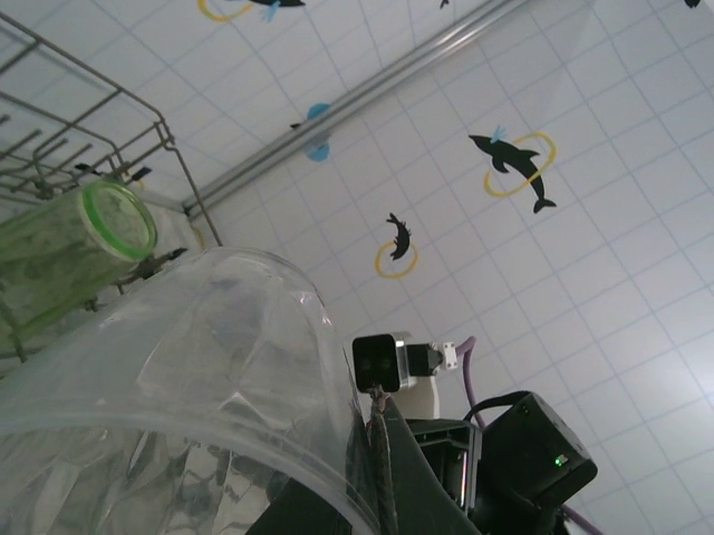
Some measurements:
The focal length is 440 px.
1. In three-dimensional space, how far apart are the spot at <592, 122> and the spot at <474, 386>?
It's about 49.3 cm.
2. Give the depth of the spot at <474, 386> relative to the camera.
Depth: 75.3 cm.
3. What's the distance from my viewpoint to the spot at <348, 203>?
About 81.8 cm from the camera.
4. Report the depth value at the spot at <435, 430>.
I'd estimate 23.1 cm.
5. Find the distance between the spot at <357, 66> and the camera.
Around 73.8 cm.
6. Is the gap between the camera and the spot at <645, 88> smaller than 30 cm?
No
